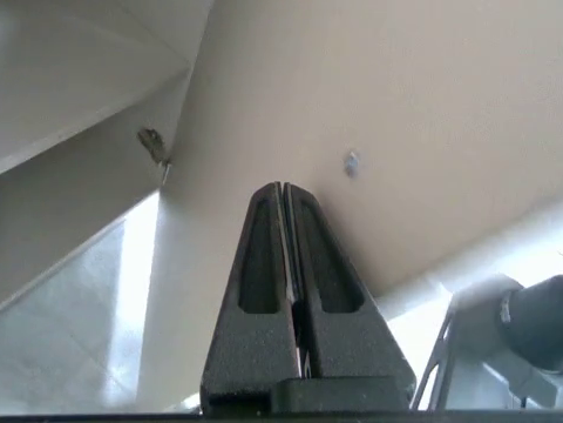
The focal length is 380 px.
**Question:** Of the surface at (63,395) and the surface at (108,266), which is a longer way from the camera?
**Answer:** The surface at (108,266)

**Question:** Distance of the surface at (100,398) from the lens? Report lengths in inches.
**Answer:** 24.7 inches

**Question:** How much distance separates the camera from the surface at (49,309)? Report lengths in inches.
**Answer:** 25.4 inches

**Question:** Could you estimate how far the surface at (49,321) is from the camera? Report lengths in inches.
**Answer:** 25.1 inches

